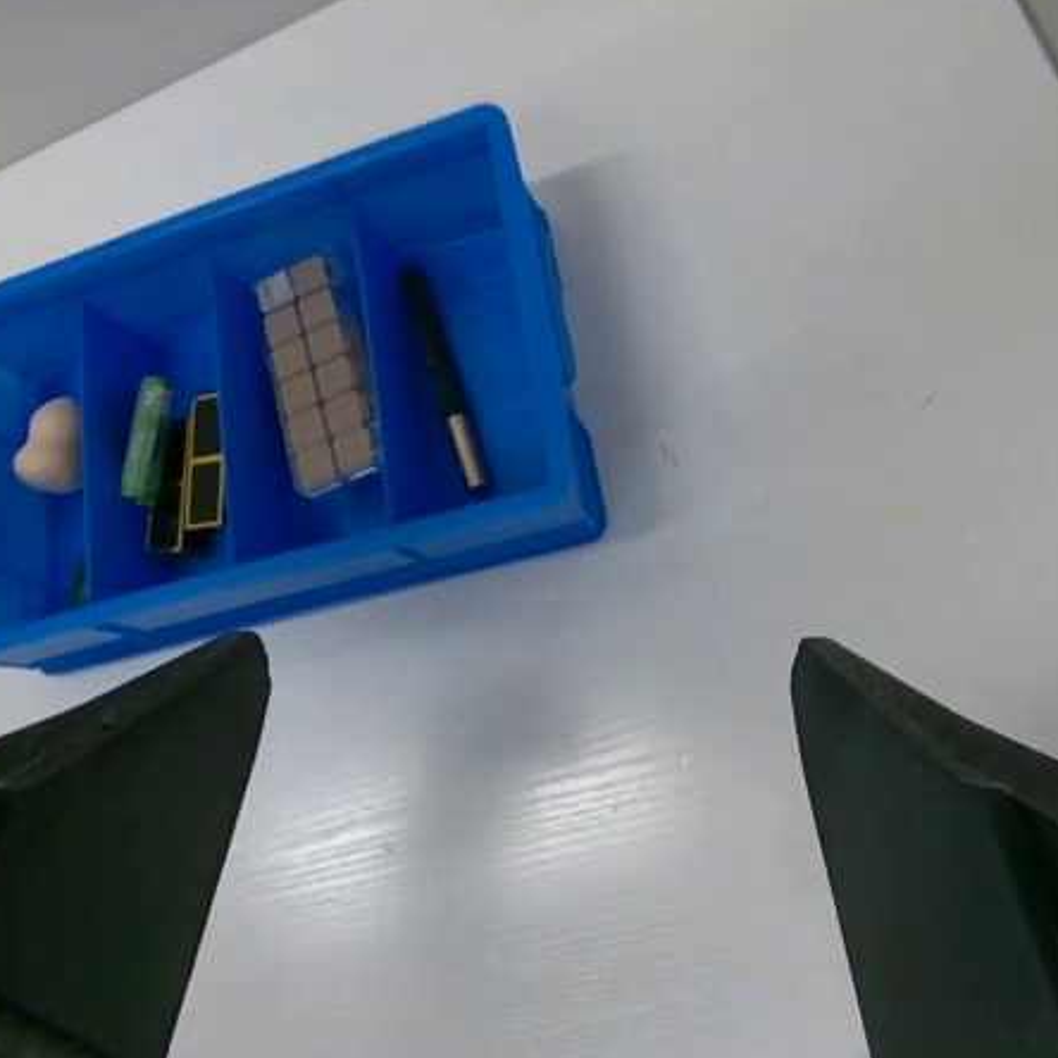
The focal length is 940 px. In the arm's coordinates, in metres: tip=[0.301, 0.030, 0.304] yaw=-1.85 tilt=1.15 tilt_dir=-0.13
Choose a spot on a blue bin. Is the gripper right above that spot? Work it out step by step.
Blue bin: at (156, 299)
Spot straight below the gripper: (751, 737)
Gap right in the image ≈ -0.304 m
Gap up in the image ≈ 0.233 m
Image right, in the arm's axes = (cos(yaw), sin(yaw)) = (cos(-1.85), sin(-1.85)) = (-0.276, -0.961)
Image up, in the arm's axes = (-sin(yaw), cos(yaw)) = (0.961, -0.276)
Move = gap right · image right + gap up · image up = -0.304 · (-0.276, -0.961) + 0.233 · (0.961, -0.276) = (0.308, 0.228) m
Target = tip + move = (0.301, 0.030) + (0.308, 0.228) = (0.609, 0.258) m
Length of the move = √(0.308² + 0.228²) = 0.383 m
Lined up (within 0.02 m)? 0.383 ≥ 0.02, so no
